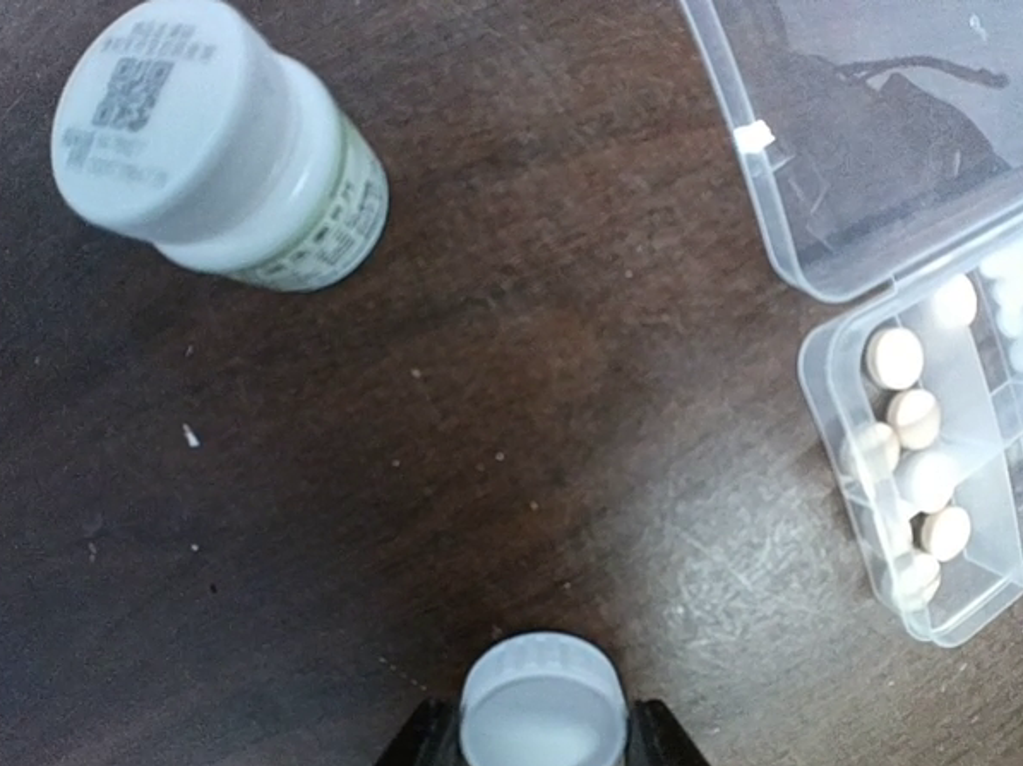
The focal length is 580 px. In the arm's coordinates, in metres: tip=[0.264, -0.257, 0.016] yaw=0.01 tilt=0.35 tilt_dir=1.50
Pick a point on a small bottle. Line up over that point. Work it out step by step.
Small bottle: at (201, 144)
Going straight down, the gripper lands at: (544, 727)
Gap right in the image ≈ -0.032 m
Gap up in the image ≈ 0.082 m
Image right, in the arm's axes = (cos(yaw), sin(yaw)) = (cos(0.01), sin(0.01)) = (1.000, 0.010)
Image up, in the arm's axes = (-sin(yaw), cos(yaw)) = (-0.010, 1.000)
Move = gap right × image right + gap up × image up = -0.032 × (1.000, 0.010) + 0.082 × (-0.010, 1.000) = (-0.033, 0.082) m
Target = tip + move = (0.264, -0.257) + (-0.033, 0.082) = (0.231, -0.175) m
Length of the move = √((-0.033)² + 0.082²) = 0.088 m
Lined up to begin with (within 0.02 m)? 0.088 ≥ 0.02, so no
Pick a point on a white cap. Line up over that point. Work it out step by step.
White cap: at (544, 701)
Going straight down, the gripper lands at: (544, 727)
Gap right in the image ≈ -0.001 m
Gap up in the image ≈ 0.010 m
Image right, in the arm's axes = (cos(yaw), sin(yaw)) = (cos(0.01), sin(0.01)) = (1.000, 0.010)
Image up, in the arm's axes = (-sin(yaw), cos(yaw)) = (-0.010, 1.000)
Move = gap right × image right + gap up × image up = -0.001 × (1.000, 0.010) + 0.010 × (-0.010, 1.000) = (-0.001, 0.010) m
Target = tip + move = (0.264, -0.257) + (-0.001, 0.010) = (0.263, -0.247) m
Length of the move = √((-0.001)² + 0.010²) = 0.010 m
Lined up to begin with (within 0.02 m)? 0.010 < 0.02, so yes
